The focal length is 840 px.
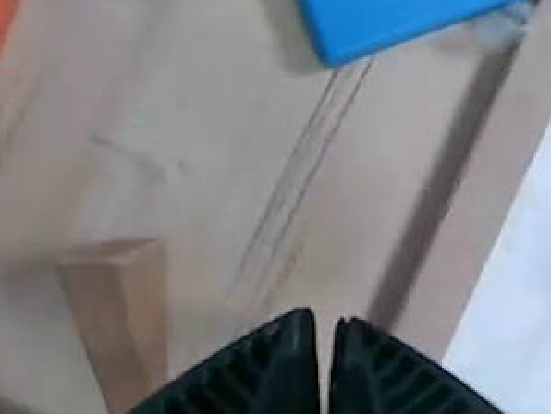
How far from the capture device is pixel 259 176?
0.147 meters

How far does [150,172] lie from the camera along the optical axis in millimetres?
148

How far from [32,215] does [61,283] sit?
0.043 ft

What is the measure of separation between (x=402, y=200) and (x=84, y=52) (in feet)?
0.199

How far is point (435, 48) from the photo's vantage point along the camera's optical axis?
145 mm

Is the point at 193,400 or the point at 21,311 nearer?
the point at 193,400

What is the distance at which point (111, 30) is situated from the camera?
0.147 meters

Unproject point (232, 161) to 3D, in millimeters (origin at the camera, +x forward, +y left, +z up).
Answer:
(147, 8, 8)

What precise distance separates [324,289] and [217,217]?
0.023 m

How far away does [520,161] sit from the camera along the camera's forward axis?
0.455 ft

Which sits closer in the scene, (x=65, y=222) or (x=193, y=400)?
(x=193, y=400)

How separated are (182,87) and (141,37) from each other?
0.011m

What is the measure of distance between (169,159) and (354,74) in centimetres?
3.6

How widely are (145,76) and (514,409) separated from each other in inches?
3.48

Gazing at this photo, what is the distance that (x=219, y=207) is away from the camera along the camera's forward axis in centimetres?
14.8

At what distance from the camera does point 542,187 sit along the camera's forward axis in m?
0.148

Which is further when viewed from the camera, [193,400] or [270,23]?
[270,23]

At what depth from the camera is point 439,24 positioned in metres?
0.137

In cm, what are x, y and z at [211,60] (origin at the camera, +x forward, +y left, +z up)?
(14.6, 1.1, 2.5)

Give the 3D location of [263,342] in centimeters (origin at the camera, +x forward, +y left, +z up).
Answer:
(12.0, 0.2, -1.9)

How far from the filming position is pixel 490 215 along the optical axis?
0.457ft
